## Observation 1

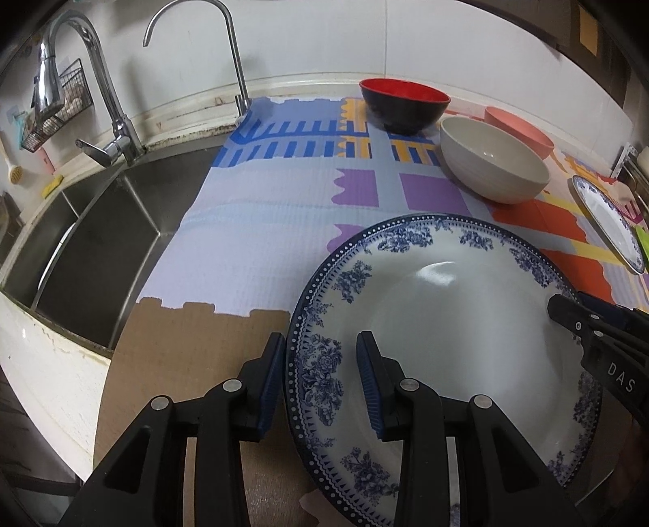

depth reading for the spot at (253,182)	8.6 inches.
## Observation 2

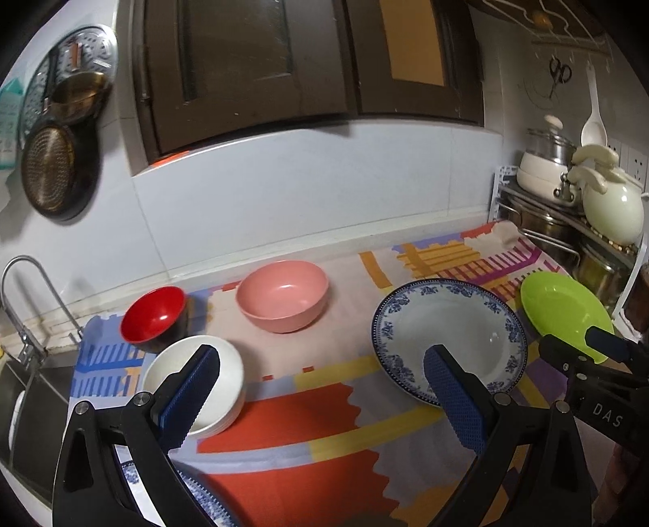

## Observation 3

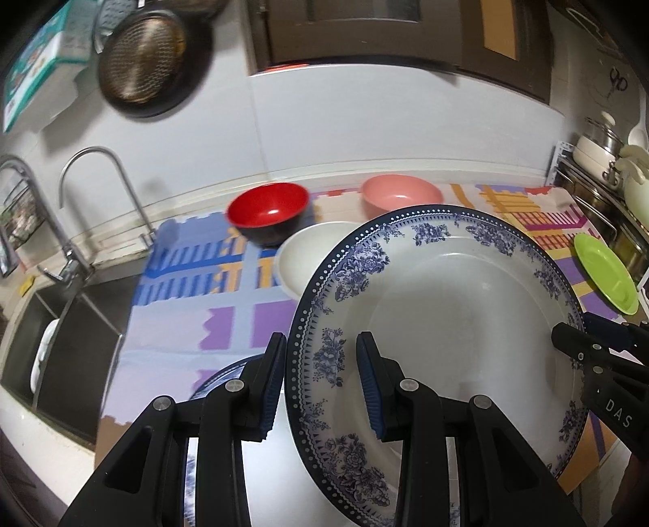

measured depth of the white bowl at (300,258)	10.8 inches.
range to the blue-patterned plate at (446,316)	5.6 inches.
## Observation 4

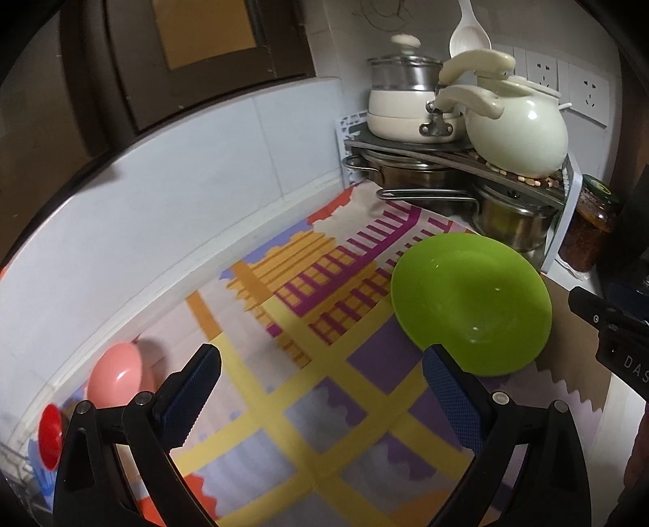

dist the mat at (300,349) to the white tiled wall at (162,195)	10.2 inches.
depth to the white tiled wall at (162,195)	10.4 inches.
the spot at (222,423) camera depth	8.2 inches.
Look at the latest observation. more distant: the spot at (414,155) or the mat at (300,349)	The spot at (414,155).
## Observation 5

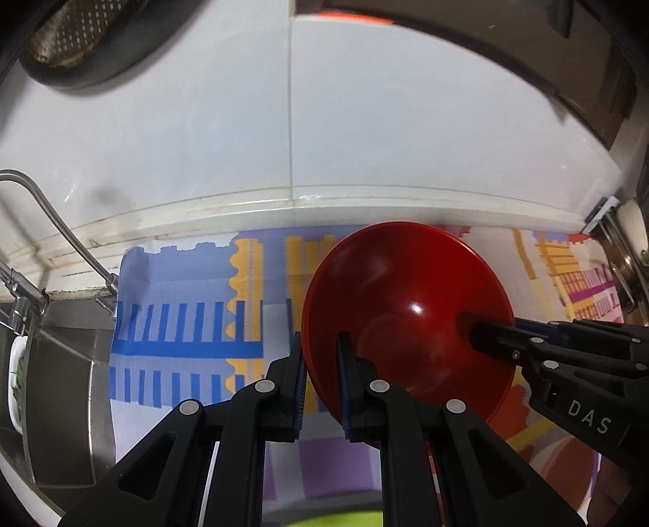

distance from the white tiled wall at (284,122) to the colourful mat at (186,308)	8.1 inches.
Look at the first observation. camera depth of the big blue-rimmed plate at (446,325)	5.0 inches.
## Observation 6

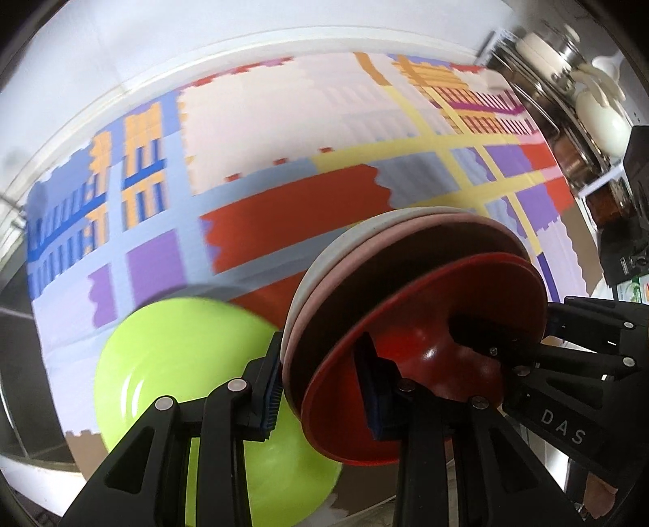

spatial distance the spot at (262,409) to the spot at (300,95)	12.3 inches.
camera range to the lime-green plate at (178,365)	6.2 inches.
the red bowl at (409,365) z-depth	5.7 inches.
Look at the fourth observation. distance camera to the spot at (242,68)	11.1 inches.
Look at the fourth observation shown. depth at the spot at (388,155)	13.0 inches.
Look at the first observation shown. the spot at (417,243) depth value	6.0 inches.
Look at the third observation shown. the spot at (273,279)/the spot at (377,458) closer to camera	The spot at (377,458).
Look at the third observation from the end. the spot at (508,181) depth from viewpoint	8.6 inches.
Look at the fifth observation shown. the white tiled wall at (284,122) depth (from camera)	7.3 inches.
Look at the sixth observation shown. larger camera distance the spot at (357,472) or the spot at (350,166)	The spot at (350,166).
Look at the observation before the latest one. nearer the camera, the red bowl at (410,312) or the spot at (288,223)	The red bowl at (410,312).
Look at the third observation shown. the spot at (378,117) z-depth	13.6 inches.
